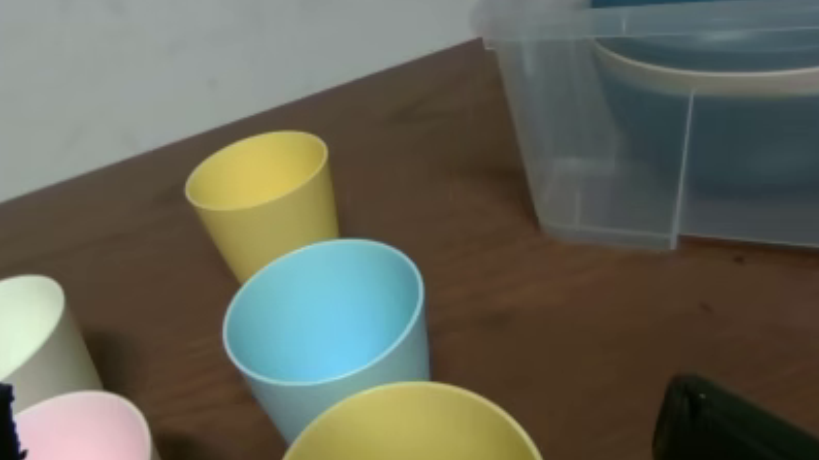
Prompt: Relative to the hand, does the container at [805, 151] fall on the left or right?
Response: right

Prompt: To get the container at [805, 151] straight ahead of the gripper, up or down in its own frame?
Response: down

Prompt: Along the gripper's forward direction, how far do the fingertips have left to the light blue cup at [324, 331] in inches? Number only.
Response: 6.9

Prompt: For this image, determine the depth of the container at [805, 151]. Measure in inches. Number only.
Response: 11.5

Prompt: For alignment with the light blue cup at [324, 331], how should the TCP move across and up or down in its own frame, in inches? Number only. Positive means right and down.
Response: (0.1, 5.0)

